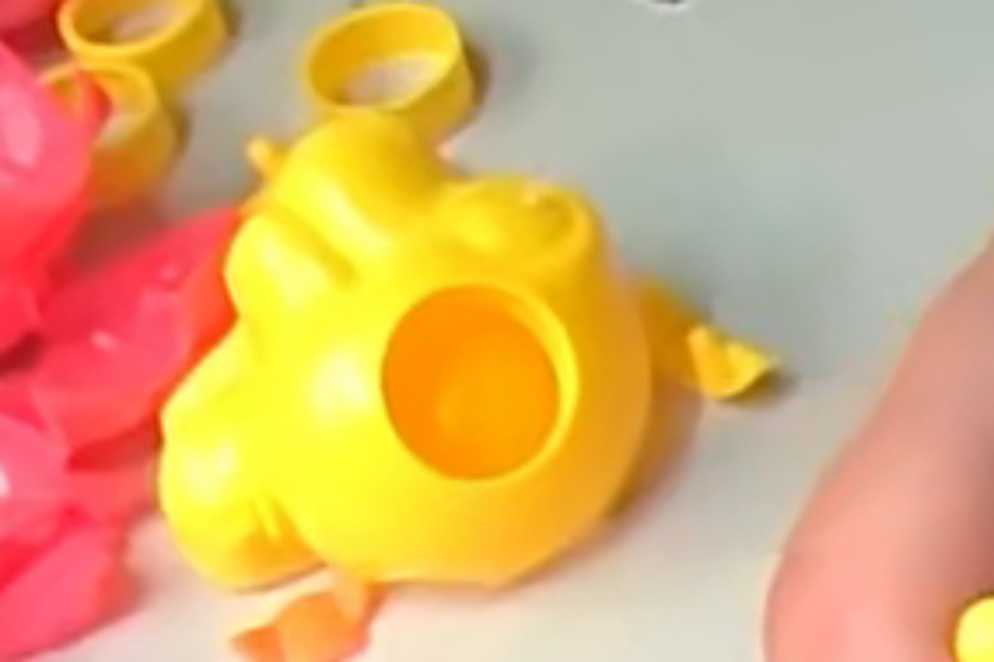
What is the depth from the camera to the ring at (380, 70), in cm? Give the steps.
Edges: (300, 70), (480, 70)
Actual size across the line of sight ≈ 2.8 cm
Size in pixels = 480 - 300 = 180 px
Focal length ≈ 2480 px
Distance from the camera = focal length * actual size / size in pixels = 2480 * 2.8 / 180 = 38.6 cm
